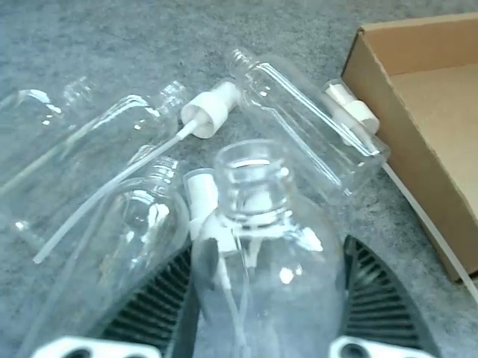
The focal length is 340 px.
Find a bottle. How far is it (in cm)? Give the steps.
Pixel: (294, 113)
Opposite edges: (277, 139), (322, 92)
Apparent size = √((322 - 277)² + (139 - 92)²) = 65 px
True size ≈ 4.0 cm
Distance from the camera = focal length × true size / apparent size = 340 × 4.0 / 65 = 20.9 cm
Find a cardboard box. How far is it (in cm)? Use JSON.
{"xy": [412, 68], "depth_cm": 23.6}
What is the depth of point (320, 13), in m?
0.27
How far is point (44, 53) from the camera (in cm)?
23.1
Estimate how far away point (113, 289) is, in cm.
15.9
